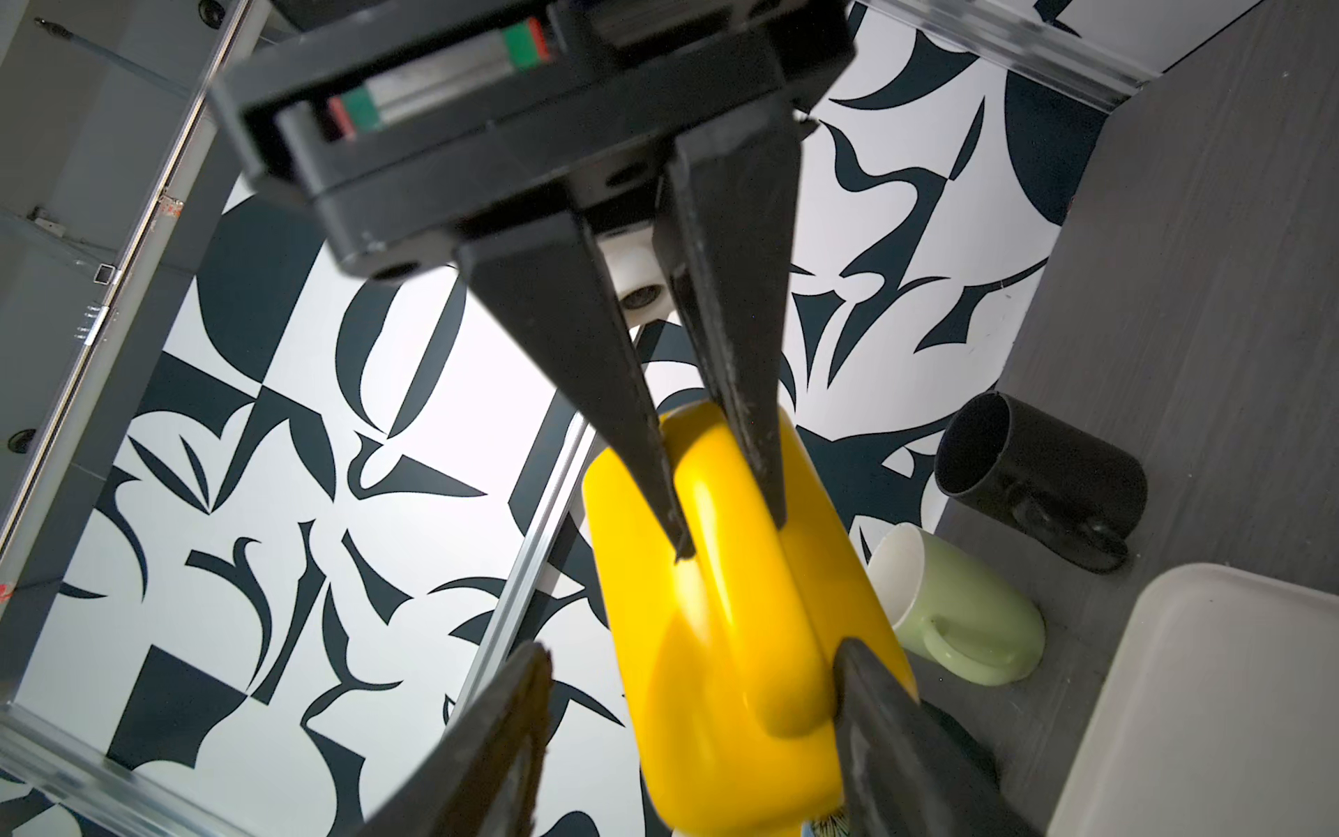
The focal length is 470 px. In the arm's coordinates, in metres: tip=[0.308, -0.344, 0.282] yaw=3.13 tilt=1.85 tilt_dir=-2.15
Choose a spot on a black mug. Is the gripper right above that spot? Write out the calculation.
Black mug: pixel (1020, 466)
Going straight down, the gripper lands at: (784, 731)
Error right in the picture ≈ 0.142 m
Error up in the picture ≈ 0.205 m
Picture right, in the arm's axes = (cos(yaw), sin(yaw)) = (cos(3.13), sin(3.13)) = (-1.000, 0.012)
Picture up, in the arm's axes = (-sin(yaw), cos(yaw)) = (-0.012, -1.000)
Move = error right · picture right + error up · picture up = 0.142 · (-1.000, 0.012) + 0.205 · (-0.012, -1.000) = (-0.144, -0.203) m
Goal = tip + move = (0.308, -0.344) + (-0.144, -0.203) = (0.164, -0.547) m
Length of the move = √((-0.144)² + (-0.203)²) = 0.249 m
Lined up (within 0.02 m)? 0.249 ≥ 0.02, so no
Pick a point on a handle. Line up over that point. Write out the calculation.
Handle: pixel (1085, 542)
Going straight down, the gripper lands at: (784, 731)
Error right in the picture ≈ 0.111 m
Error up in the picture ≈ 0.180 m
Picture right, in the arm's axes = (cos(yaw), sin(yaw)) = (cos(3.13), sin(3.13)) = (-1.000, 0.012)
Picture up, in the arm's axes = (-sin(yaw), cos(yaw)) = (-0.012, -1.000)
Move = error right · picture right + error up · picture up = 0.111 · (-1.000, 0.012) + 0.180 · (-0.012, -1.000) = (-0.113, -0.179) m
Goal = tip + move = (0.308, -0.344) + (-0.113, -0.179) = (0.195, -0.523) m
Length of the move = √((-0.113)² + (-0.179)²) = 0.212 m
Lined up before the move (within 0.02 m)? 0.212 ≥ 0.02, so no
